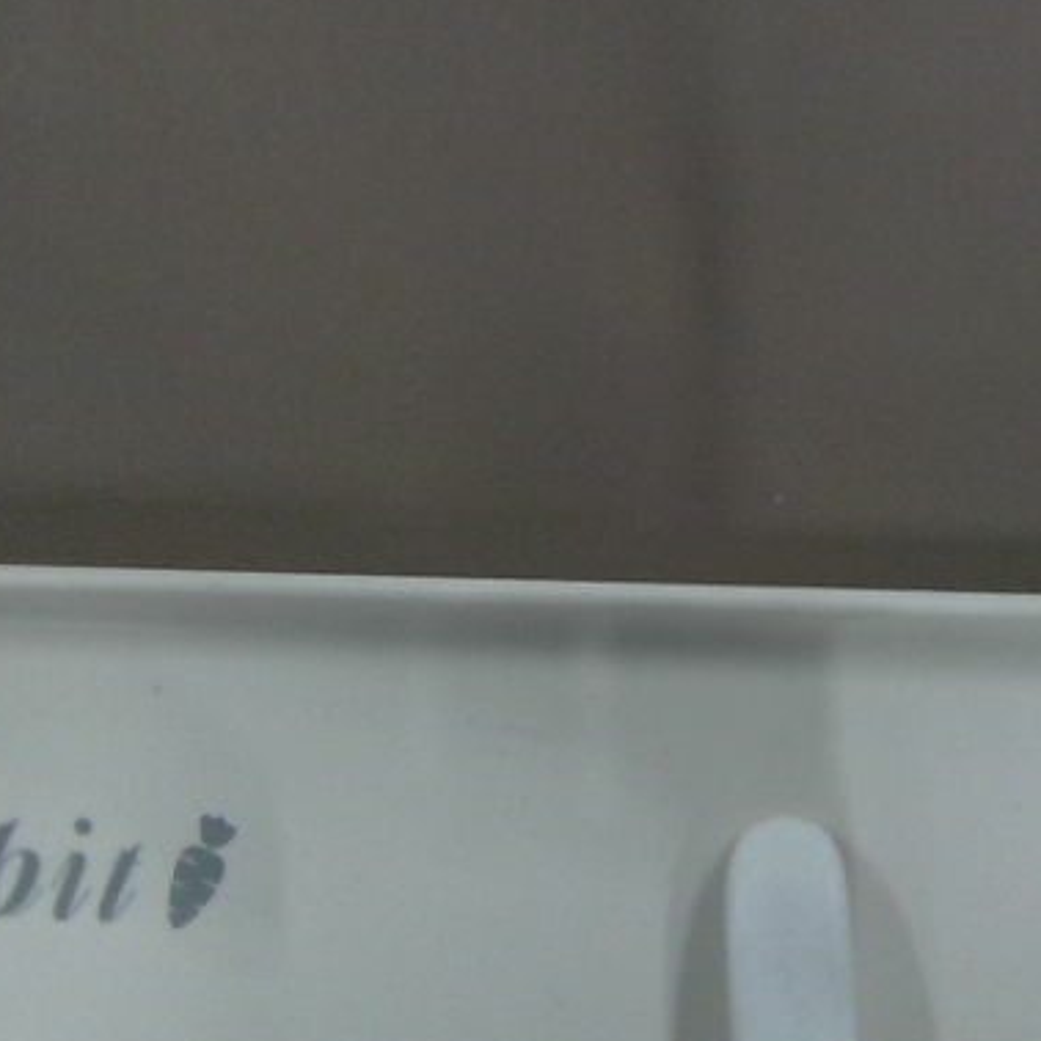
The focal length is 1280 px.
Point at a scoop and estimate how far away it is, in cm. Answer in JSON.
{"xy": [789, 921], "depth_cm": 18.5}
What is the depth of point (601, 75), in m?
0.19
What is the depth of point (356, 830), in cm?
18.6
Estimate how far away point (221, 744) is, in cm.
18.6
